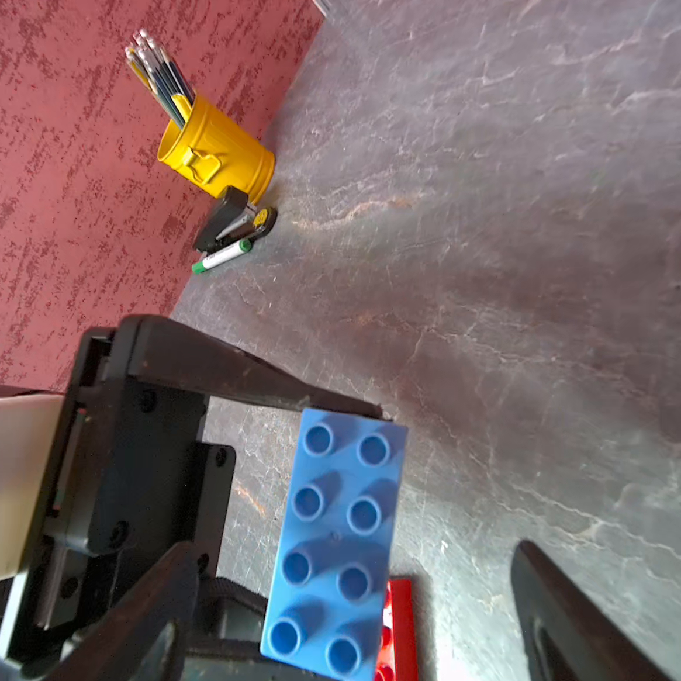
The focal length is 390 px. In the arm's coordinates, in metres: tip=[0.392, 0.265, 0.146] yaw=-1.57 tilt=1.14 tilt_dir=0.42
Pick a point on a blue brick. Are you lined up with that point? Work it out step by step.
Blue brick: at (339, 533)
Where the gripper would land if lowered straight down: (382, 569)
Error right in the image: about -0.009 m
Error up in the image: about 0.008 m
Image right, in the arm's axes = (cos(yaw), sin(yaw)) = (cos(-1.57), sin(-1.57)) = (0.001, -1.000)
Image up, in the arm's axes = (-sin(yaw), cos(yaw)) = (1.000, 0.001)
Move = error right * image right + error up * image up = -0.009 * (0.001, -1.000) + 0.008 * (1.000, 0.001) = (0.008, 0.009) m
New position = tip + move = (0.392, 0.265) + (0.008, 0.009) = (0.400, 0.274) m
Distance to move = sqrt(0.008^2 + 0.009^2) = 0.012 m
Lined up (within 0.02 m)? 0.012 < 0.02, so yes
